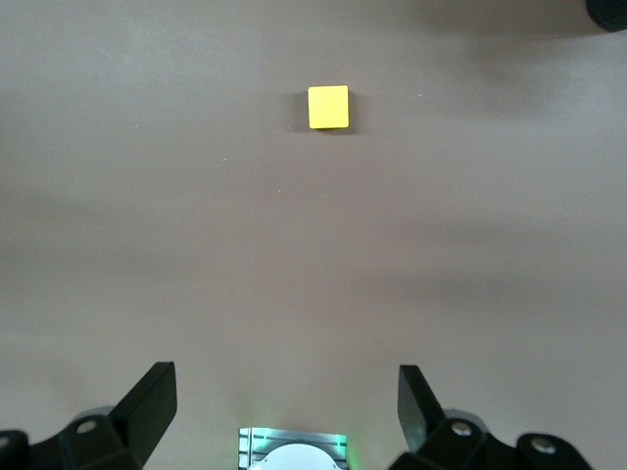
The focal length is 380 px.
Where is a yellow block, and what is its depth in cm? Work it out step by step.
Pixel: (327, 100)
Edges: (327, 87), (329, 128)
Size in pixels = sqrt((329 - 327)^2 + (128 - 87)^2) = 41 px
Real size: about 4.9 cm
Distance from the camera = focal length * real size / size in pixels = 380 * 4.9 / 41 = 45.4 cm
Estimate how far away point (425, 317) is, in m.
0.596
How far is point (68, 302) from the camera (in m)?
0.610
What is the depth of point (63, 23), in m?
0.492
